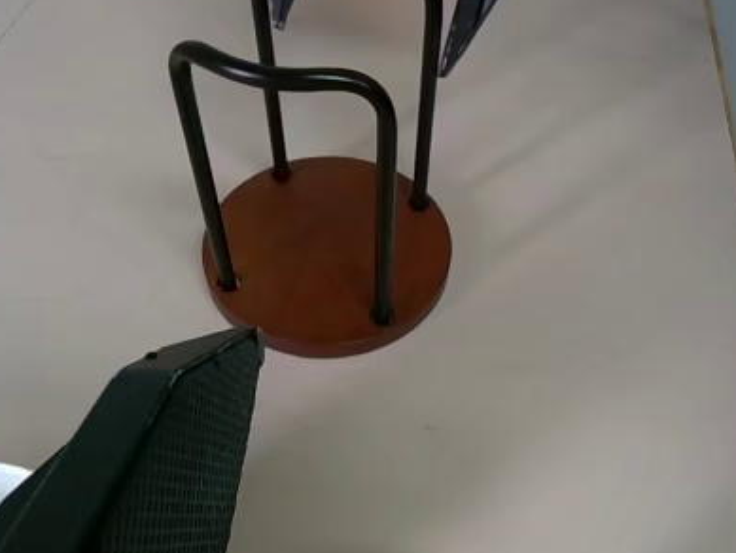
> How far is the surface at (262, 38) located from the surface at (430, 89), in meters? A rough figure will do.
0.06
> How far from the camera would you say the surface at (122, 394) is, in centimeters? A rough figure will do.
7
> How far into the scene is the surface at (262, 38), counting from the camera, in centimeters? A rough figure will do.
27
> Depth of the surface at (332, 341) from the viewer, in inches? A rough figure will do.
11
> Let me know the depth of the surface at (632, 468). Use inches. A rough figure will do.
10
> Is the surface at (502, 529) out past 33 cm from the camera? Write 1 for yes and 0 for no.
0
